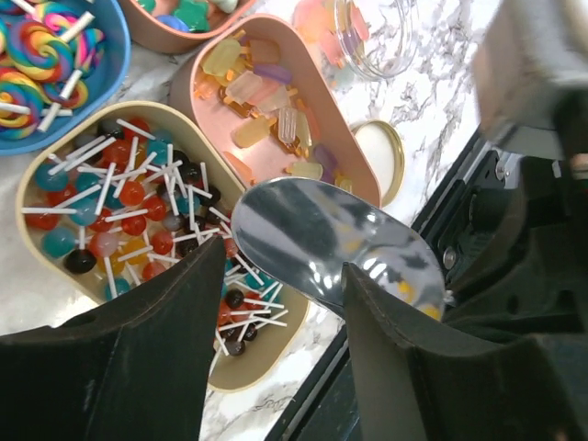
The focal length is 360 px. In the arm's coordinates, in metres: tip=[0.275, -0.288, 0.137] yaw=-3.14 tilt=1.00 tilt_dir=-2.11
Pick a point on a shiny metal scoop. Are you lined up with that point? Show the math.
Shiny metal scoop: pixel (299, 227)
Spot straight below the gripper: (281, 270)
Error right in the image ≈ 0.008 m
Error up in the image ≈ 0.018 m
Image right, in the arm's axes = (cos(yaw), sin(yaw)) = (cos(-3.14), sin(-3.14)) = (-1.000, -0.002)
Image up, in the arm's axes = (-sin(yaw), cos(yaw)) = (0.002, -1.000)
Move = error right × image right + error up × image up = 0.008 × (-1.000, -0.002) + 0.018 × (0.002, -1.000) = (-0.008, -0.018) m
New position = tip + move = (0.275, -0.288) + (-0.008, -0.018) = (0.267, -0.306) m
Distance to move = √((-0.008)² + (-0.018)²) = 0.01970 m
Lined up (within 0.02 m)? 0.01970 < 0.02, so yes
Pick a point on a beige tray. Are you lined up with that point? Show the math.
Beige tray: pixel (235, 374)
Spot straight below the gripper: (281, 270)
Error right in the image ≈ 0.031 m, after correcting for the viewing angle (in raw pixels, the point is left of the landing spot)
Error up in the image ≈ -0.091 m
Image right, in the arm's axes = (cos(yaw), sin(yaw)) = (cos(-3.14), sin(-3.14)) = (-1.000, -0.002)
Image up, in the arm's axes = (-sin(yaw), cos(yaw)) = (0.002, -1.000)
Move = error right × image right + error up × image up = 0.031 × (-1.000, -0.002) + (-0.091) × (0.002, -1.000) = (-0.031, 0.091) m
New position = tip + move = (0.275, -0.288) + (-0.031, 0.091) = (0.244, -0.197) m
Distance to move = √((-0.031)² + 0.091²) = 0.096 m
Lined up (within 0.02 m)? 0.096 ≥ 0.02, so no
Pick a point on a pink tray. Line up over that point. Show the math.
Pink tray: pixel (215, 118)
Spot straight below the gripper: (281, 270)
Error right in the image ≈ 0.024 m, after correcting for the viewing angle (in raw pixels, the point is left of the landing spot)
Error up in the image ≈ 0.084 m
Image right, in the arm's axes = (cos(yaw), sin(yaw)) = (cos(-3.14), sin(-3.14)) = (-1.000, -0.002)
Image up, in the arm's axes = (-sin(yaw), cos(yaw)) = (0.002, -1.000)
Move = error right × image right + error up × image up = 0.024 × (-1.000, -0.002) + 0.084 × (0.002, -1.000) = (-0.024, -0.084) m
New position = tip + move = (0.275, -0.288) + (-0.024, -0.084) = (0.251, -0.372) m
Distance to move = √((-0.024)² + (-0.084)²) = 0.087 m
Lined up before the move (within 0.02 m)? 0.087 ≥ 0.02, so no
